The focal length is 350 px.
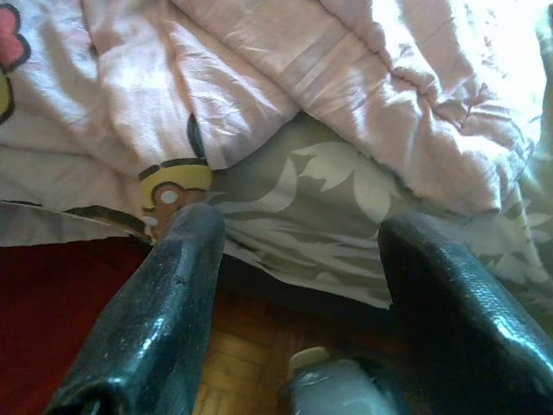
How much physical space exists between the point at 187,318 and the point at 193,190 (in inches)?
6.54

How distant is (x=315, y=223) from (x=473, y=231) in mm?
109

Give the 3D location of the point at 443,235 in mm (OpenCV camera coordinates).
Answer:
(36, 7, 79)

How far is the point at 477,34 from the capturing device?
0.681 feet

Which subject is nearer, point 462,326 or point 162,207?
point 462,326

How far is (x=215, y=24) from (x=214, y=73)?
0.103 feet

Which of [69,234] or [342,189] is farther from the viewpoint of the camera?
[69,234]

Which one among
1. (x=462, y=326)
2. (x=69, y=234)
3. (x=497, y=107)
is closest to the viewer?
(x=462, y=326)

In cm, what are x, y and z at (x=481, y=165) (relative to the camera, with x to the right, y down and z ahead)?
(11.6, -2.3, 20.3)

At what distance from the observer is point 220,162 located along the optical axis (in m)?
0.213

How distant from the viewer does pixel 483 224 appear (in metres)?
0.230

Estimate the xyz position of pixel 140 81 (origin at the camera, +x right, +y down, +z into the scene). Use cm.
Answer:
(-8.1, -7.1, 20.1)

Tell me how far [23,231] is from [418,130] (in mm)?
317

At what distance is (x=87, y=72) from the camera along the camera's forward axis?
0.673 ft

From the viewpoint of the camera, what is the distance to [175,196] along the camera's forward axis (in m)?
0.217

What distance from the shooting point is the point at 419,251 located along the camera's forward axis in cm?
7.7

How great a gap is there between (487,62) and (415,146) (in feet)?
0.209

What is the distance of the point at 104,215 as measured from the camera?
253mm

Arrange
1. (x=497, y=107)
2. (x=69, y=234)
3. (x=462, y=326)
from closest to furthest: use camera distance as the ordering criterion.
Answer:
(x=462, y=326)
(x=497, y=107)
(x=69, y=234)

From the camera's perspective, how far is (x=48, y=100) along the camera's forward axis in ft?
0.682

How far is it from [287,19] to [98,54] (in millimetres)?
115

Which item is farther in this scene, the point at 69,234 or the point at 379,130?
the point at 69,234

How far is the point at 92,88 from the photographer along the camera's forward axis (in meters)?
0.204
